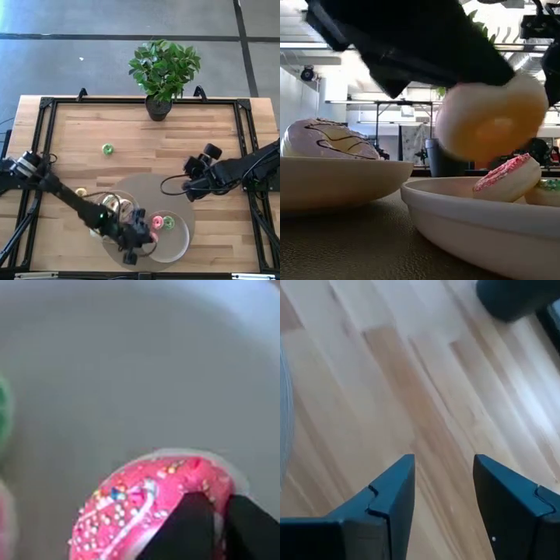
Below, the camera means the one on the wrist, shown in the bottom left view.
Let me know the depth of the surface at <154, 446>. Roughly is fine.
18 centimetres.
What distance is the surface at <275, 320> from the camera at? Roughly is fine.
20 centimetres.
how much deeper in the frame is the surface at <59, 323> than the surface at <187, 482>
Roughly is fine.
10 centimetres.
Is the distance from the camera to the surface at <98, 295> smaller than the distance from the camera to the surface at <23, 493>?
No.
